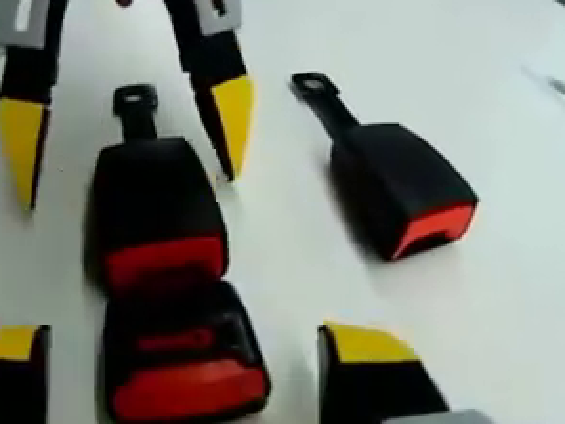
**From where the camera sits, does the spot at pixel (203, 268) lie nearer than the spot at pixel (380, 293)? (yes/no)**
Yes

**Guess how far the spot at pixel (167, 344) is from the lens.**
112 millimetres

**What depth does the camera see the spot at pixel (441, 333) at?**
160 millimetres

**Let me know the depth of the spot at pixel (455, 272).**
183 millimetres

